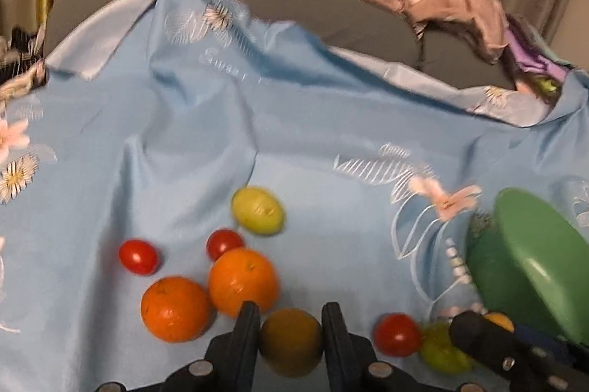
The real-world width of the yellow-green fruit at pixel (x=258, y=211) is close to 0.045 m.
The red tomato at pixel (x=397, y=335) lies at roughly 0.184 m from the camera.
Between the round orange fruit at pixel (x=175, y=308) and the yellow-green fruit at pixel (x=258, y=211), the nearer to the camera turns out to be the round orange fruit.
From the yellow-green fruit at pixel (x=258, y=211) to the round orange fruit at pixel (x=175, y=308) it is 0.101 m.
